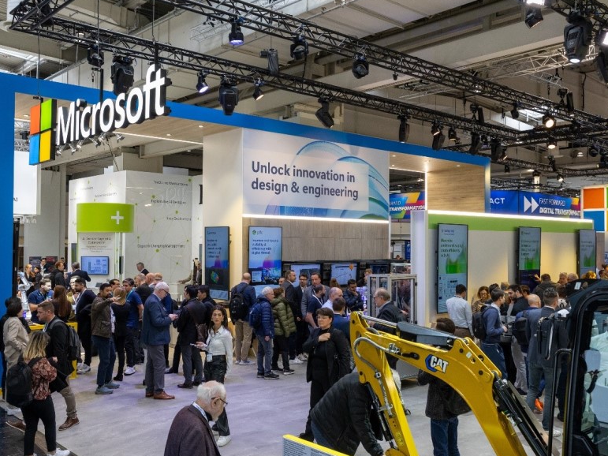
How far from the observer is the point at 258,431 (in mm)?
6028

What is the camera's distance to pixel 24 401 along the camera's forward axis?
4.91 metres

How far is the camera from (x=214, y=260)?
11.1m

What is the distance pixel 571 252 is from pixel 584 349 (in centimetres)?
1198

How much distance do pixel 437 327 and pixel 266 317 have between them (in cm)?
365

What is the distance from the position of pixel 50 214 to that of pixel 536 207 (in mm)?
18119

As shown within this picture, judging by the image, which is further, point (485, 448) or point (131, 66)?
point (131, 66)

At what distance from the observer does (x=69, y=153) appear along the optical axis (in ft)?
66.7

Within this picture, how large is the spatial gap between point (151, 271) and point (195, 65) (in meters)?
8.10

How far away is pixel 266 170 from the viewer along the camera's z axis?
37.2ft

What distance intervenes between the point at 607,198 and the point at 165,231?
565 inches

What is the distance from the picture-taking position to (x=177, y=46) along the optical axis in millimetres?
11252

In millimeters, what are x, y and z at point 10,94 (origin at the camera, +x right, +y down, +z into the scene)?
(-3904, -1779, 7843)

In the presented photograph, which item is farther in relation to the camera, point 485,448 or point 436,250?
point 436,250

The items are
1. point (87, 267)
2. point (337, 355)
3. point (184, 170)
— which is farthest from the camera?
point (184, 170)

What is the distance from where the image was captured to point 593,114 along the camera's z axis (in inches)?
599

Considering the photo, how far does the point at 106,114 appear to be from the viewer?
7.49m

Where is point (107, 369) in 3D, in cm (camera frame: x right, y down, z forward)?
(-257, 185, 769)

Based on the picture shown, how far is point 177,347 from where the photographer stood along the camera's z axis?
8318 mm

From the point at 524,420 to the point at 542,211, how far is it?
734 inches

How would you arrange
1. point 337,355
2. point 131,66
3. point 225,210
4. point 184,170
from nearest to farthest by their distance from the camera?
point 337,355 → point 131,66 → point 225,210 → point 184,170

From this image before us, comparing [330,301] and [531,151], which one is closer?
[330,301]

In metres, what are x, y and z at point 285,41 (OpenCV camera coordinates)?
(-0.36, -3.54, 11.18)
